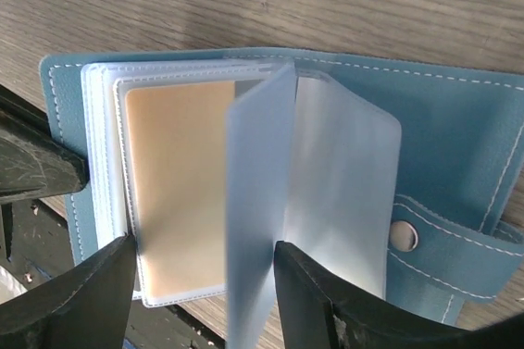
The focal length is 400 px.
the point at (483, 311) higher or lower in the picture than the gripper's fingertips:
lower
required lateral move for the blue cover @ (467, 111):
right
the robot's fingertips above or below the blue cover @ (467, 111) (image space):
below
